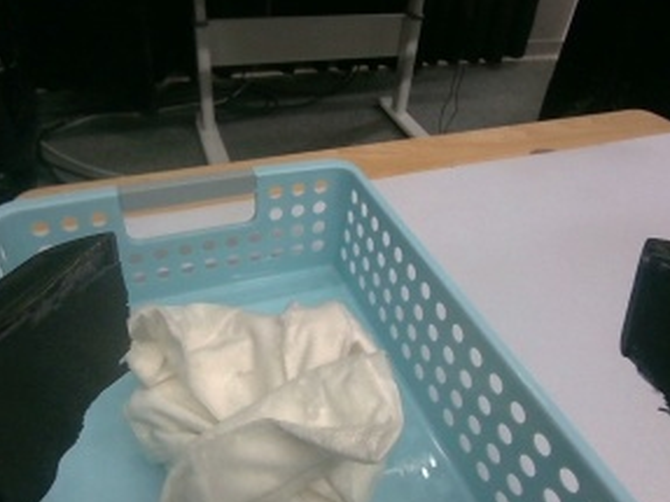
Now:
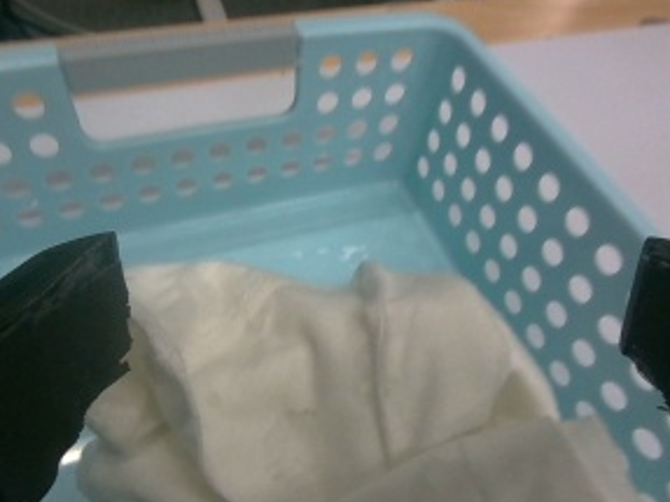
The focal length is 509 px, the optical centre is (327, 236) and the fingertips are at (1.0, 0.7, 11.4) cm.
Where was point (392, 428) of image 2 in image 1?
[289, 369]
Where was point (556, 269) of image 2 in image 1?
[408, 303]
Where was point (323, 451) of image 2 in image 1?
[255, 389]
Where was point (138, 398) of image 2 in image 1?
[158, 358]
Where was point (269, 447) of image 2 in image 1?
[227, 389]
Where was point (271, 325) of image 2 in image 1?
[231, 330]
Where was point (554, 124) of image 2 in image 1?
[399, 219]
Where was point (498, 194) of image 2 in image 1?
[379, 264]
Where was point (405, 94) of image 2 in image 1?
[326, 208]
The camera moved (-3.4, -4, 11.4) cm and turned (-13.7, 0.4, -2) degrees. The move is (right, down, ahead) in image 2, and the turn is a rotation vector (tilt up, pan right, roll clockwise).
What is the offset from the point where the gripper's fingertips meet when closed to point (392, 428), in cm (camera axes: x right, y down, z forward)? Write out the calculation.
In image 1: (289, 369)
Lens distortion: small
With the camera's turn undone = (289, 369) rotated by (13.7, -0.4, 2) degrees = (284, 243)
Parallax in y = 243 - 428 = -185 px
Pixels from centre = 243 - 236 = 7 px
Depth = (focal length · move down - pixels from centre · move ahead) / parallax = (509 · (-4) - 7 · 11.4) / (-185) = (-2036 - 79.8) / (-185) = -2115.8 / (-185) = 11.4 cm
Right of the camera = (x - centre x) · depth / focal length = (392 - 327) · 11.4 / 509 = 1.5 cm
Down from the camera = (y - centre y) · depth / focal length = (428 - 236) · 11.4 / 509 = 4.3 cm
From the fingertips = (right, down, depth) - fingertips = (1.5, 4.3, 11.4) - (1.0, 0.7, 11.4) = (0.5, 3.6, 0.0) cm
Would closing now pinch that exact spot? no
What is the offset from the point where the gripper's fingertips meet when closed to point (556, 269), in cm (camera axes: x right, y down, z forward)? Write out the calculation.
In image 1: (408, 303)
Lens distortion: small
With the camera's turn undone = (408, 303) rotated by (13.7, -0.4, 2) degrees = (404, 183)
Parallax in x = 404 - 556 = -152 px
Pixels from centre = 404 - 327 = 77 px
Depth = (focal length · move right - pixels from centre · move ahead) / parallax = (509 · (-3.4) - 77 · 11.4) / (-152) = (-1730.6 - 877.8) / (-152) = -2608.4 / (-152) = 17.2 cm
Right of the camera = (x - centre x) · depth / focal length = (556 - 327) · 17.2 / 509 = 7.7 cm
Down from the camera = (y - centre y) · depth / focal length = (269 - 236) · 17.2 / 509 = 1.1 cm
From the fingertips = (right, down, depth) - fingertips = (7.7, 1.1, 17.2) - (1.0, 0.7, 11.4) = (6.7, 0.4, 5.8) cm
Would closing now pinch that exact spot? no
